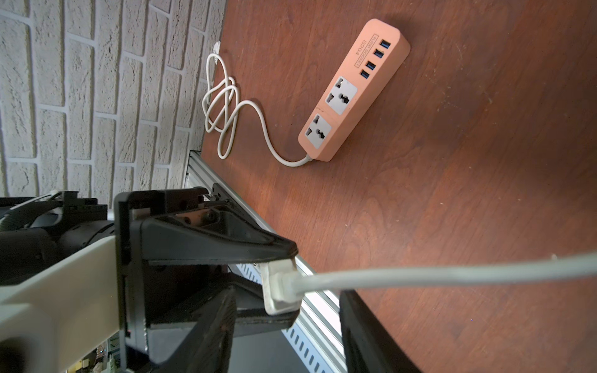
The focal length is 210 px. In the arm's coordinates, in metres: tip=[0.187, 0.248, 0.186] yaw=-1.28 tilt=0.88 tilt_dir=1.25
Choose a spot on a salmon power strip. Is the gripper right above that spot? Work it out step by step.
Salmon power strip: pixel (352, 97)
Where the gripper would land: (300, 298)
Gap right in the image: about -0.058 m (measured in the arm's xy plane; from this camera angle, the point appears right of the landing spot)
Gap up in the image: about 0.145 m
Image right, in the arm's axes = (cos(yaw), sin(yaw)) = (cos(-1.28), sin(-1.28)) = (0.287, -0.958)
Image up, in the arm's axes = (-sin(yaw), cos(yaw)) = (0.958, 0.287)
Move = gap right * image right + gap up * image up = -0.058 * (0.287, -0.958) + 0.145 * (0.958, 0.287) = (0.122, 0.097) m
New position = tip + move = (0.187, 0.248) + (0.122, 0.097) = (0.309, 0.345) m
Distance to move = sqrt(0.122^2 + 0.097^2) = 0.156 m
Lined up (within 0.02 m)? 0.156 >= 0.02, so no
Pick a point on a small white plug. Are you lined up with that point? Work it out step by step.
Small white plug: pixel (279, 291)
Where the gripper would land: (300, 298)
Gap right in the image: about -0.007 m
Gap up in the image: about 0.003 m
Image right, in the arm's axes = (cos(yaw), sin(yaw)) = (cos(-1.28), sin(-1.28)) = (0.287, -0.958)
Image up, in the arm's axes = (-sin(yaw), cos(yaw)) = (0.958, 0.287)
Move = gap right * image right + gap up * image up = -0.007 * (0.287, -0.958) + 0.003 * (0.958, 0.287) = (0.001, 0.008) m
New position = tip + move = (0.187, 0.248) + (0.001, 0.008) = (0.188, 0.256) m
Distance to move = sqrt(0.001^2 + 0.008^2) = 0.008 m
Lined up (within 0.02 m)? 0.008 < 0.02, so yes
